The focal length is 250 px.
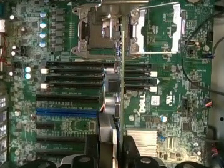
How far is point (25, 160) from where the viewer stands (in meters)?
0.356

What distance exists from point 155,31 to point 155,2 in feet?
0.128

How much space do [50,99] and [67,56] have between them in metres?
0.065

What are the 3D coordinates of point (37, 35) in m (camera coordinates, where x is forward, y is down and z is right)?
(0.340, -0.068, -0.107)

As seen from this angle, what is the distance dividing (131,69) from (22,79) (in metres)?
0.156

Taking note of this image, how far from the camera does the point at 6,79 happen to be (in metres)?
0.344

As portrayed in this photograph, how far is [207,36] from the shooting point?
340 millimetres

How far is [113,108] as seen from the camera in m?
0.155

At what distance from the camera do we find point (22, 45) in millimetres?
333

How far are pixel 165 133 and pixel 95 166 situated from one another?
0.262 m

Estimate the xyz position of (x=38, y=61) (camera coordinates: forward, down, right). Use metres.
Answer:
(0.343, -0.032, -0.105)

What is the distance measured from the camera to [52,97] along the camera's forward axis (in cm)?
34.2

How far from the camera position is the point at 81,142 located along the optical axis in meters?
0.349

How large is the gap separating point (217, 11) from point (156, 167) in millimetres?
305

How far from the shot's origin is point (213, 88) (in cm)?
36.3

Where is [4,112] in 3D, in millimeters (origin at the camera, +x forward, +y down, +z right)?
(335, 41, -151)

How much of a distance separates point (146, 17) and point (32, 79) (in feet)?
0.598

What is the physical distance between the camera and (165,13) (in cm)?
33.9
